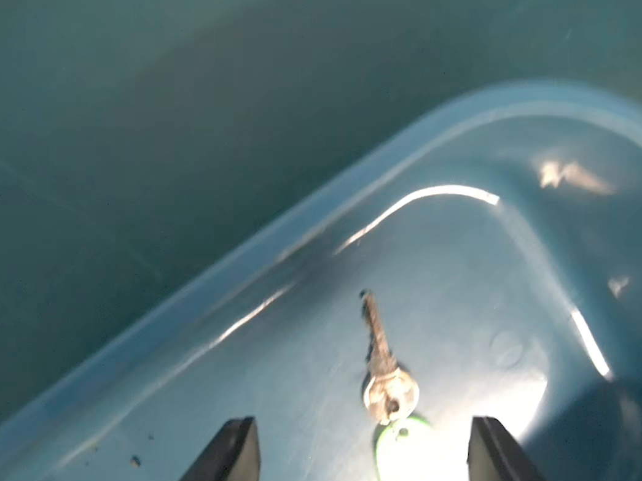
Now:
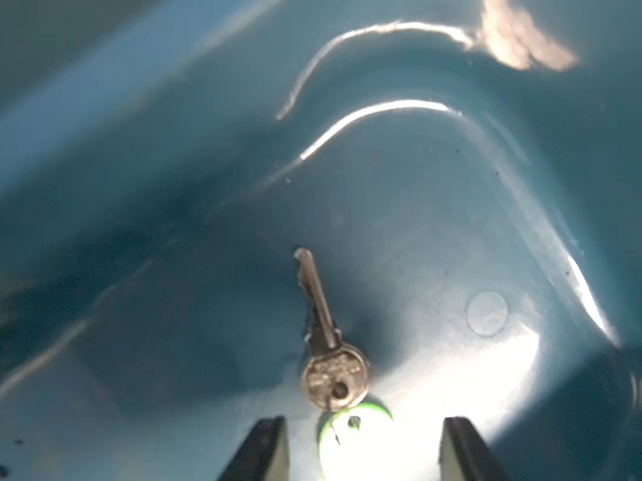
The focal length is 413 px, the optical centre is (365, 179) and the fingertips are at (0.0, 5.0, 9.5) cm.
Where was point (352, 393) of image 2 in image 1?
[402, 409]
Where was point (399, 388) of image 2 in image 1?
[438, 406]
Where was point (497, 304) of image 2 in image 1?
[514, 341]
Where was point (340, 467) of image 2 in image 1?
[392, 471]
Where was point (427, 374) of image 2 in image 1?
[461, 396]
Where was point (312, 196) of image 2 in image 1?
[375, 254]
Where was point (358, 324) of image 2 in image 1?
[407, 353]
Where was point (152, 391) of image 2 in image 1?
[252, 403]
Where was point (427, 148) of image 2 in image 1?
[463, 221]
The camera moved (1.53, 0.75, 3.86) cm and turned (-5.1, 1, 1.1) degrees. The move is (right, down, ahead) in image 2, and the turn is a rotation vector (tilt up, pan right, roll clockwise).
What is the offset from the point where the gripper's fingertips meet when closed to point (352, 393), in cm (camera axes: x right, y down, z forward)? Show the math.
In image 1: (402, 409)
Lens distortion: small
Without the rotation = (402, 409) rotated by (5.1, -1, -1.1) degrees = (397, 362)
Shift in x = 397 − 352 = 45 px
Pixels from centre = 397 − 365 = 32 px
Depth = (focal length × move right − pixels from centre × move ahead) ÷ shift = (413 × 1.53 − 32 × 3.86) ÷ 45 = (631.89 − 123.52) ÷ 45 = 508.37 ÷ 45 = 11.3 cm
Right of the camera ≈ -0.3 cm
Down from the camera ≈ 5.5 cm
From the fingertips = (right, down, depth) − fingertips = (-0.3, 5.5, 11.3) − (0.0, 5.0, 9.5) = (-0.3, 0.5, 1.8) cm
Would the fingertips close on that exact spot? maybe
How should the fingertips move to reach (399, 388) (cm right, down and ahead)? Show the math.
In image 1: (438, 406)
Lens distortion: small
Without the rotation = (438, 406) rotated by (5.1, -1, -1.1) degrees = (431, 358)
Shift in x = 431 − 399 = 32 px
Pixels from centre = 431 − 365 = 66 px
Depth = (focal length × move right − pixels from centre × move ahead) ÷ shift = (413 × 1.53 − 66 × 3.86) ÷ 32 = (631.89 − 254.76) ÷ 32 = 377.13 ÷ 32 = 11.8 cm
Right of the camera ≈ 1.0 cm
Down from the camera ≈ 5.6 cm
From the fingertips = (right, down, depth) − fingertips = (1.0, 5.6, 11.8) − (0.0, 5.0, 9.5) = (1.0, 0.6, 2.3) cm
Would the fingertips close on that exact spot? no
